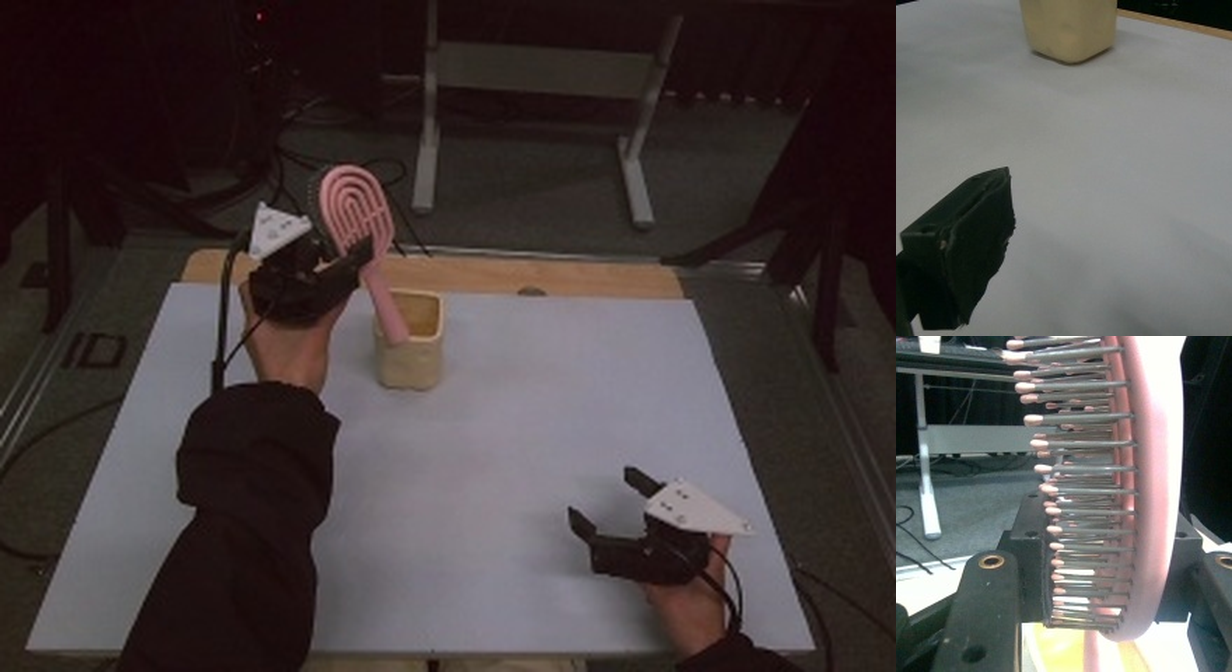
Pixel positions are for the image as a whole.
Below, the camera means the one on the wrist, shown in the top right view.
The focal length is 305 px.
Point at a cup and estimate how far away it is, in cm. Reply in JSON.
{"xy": [1069, 27], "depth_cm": 29.3}
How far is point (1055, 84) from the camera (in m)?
0.291
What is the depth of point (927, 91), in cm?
28.1
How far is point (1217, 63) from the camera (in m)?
0.327
